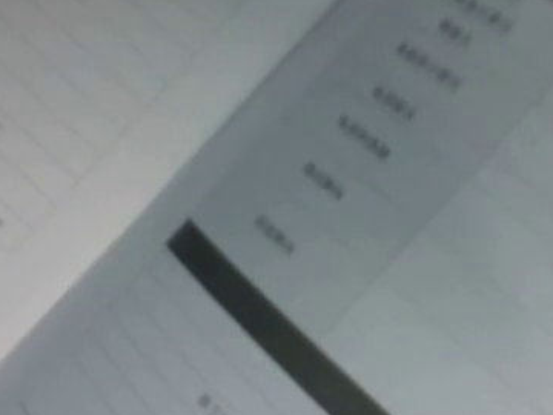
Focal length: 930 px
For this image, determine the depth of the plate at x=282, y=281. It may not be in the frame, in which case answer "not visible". not visible
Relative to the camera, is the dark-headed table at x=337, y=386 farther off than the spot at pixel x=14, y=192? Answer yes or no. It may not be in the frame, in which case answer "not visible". No
